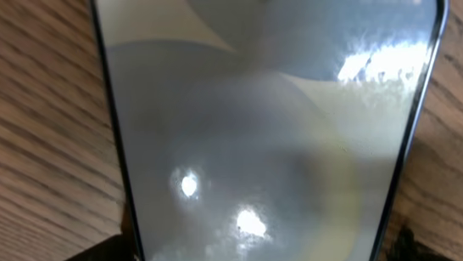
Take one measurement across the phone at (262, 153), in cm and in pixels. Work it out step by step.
Real size ≈ 8.3 cm
Edges: (119, 153), (406, 153)
Size in pixels = 406 - 119 = 287 px
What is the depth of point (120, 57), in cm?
7.0
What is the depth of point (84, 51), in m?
0.07
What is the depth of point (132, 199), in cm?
8.8
